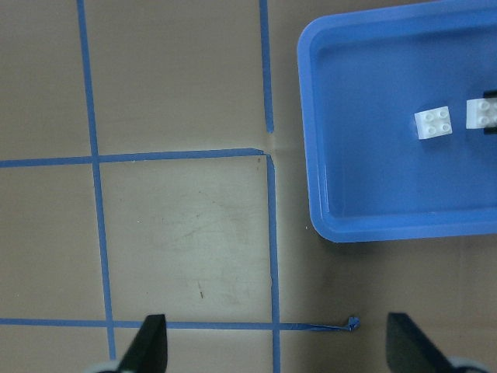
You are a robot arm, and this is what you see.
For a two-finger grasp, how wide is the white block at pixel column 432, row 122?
about 4 centimeters

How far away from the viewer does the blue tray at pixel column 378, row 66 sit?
about 44 centimeters

